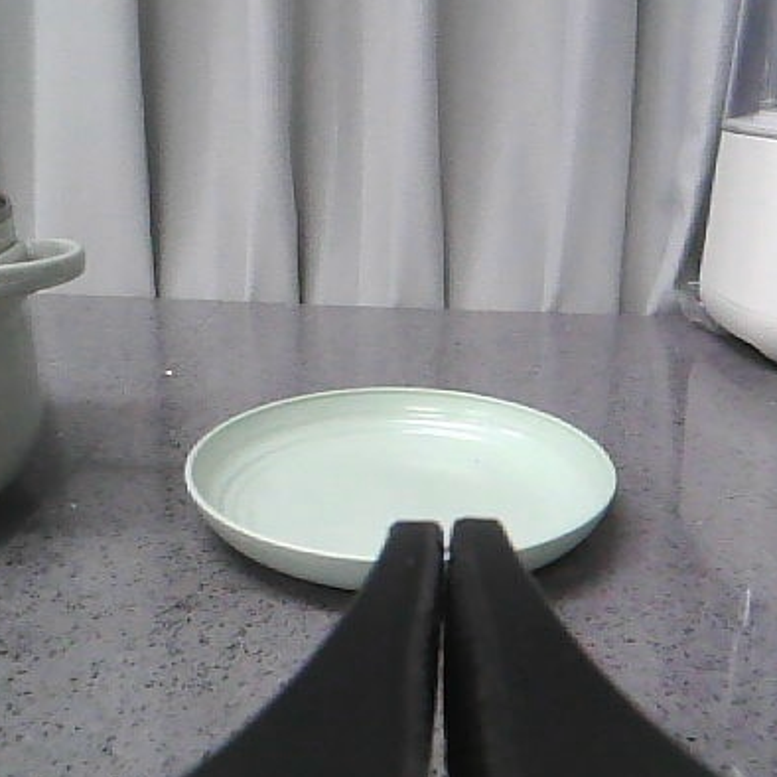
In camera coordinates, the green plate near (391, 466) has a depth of 49.7 cm.
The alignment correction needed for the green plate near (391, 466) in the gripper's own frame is 2.6 cm to the left and 16.3 cm down.
